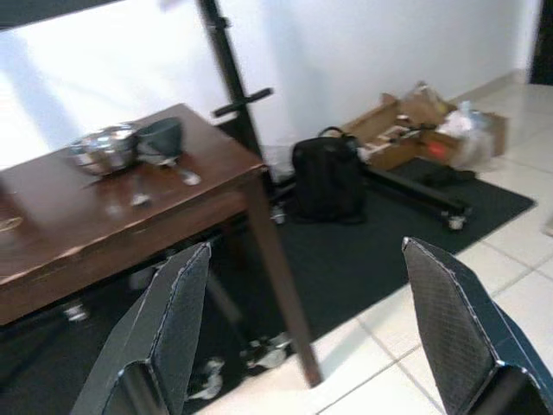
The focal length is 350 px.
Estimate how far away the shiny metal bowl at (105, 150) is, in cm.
65.2
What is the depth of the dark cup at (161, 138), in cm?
66.0
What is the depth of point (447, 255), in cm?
9.2
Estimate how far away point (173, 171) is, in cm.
64.4
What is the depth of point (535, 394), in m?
0.064
